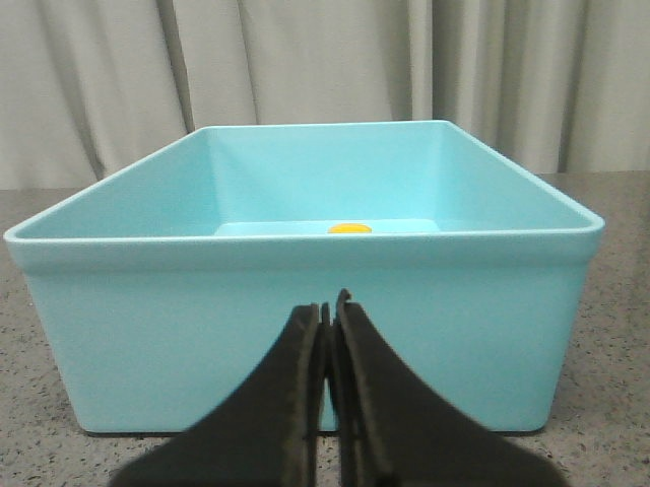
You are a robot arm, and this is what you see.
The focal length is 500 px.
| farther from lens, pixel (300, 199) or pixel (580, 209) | pixel (300, 199) |
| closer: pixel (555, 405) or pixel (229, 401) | pixel (229, 401) |
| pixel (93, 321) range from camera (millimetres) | 208 |
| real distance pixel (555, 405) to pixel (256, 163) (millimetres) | 339 |
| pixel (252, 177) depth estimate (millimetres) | 496 |
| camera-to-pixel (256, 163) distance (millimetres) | 491 |
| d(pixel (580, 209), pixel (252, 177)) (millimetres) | 340 |
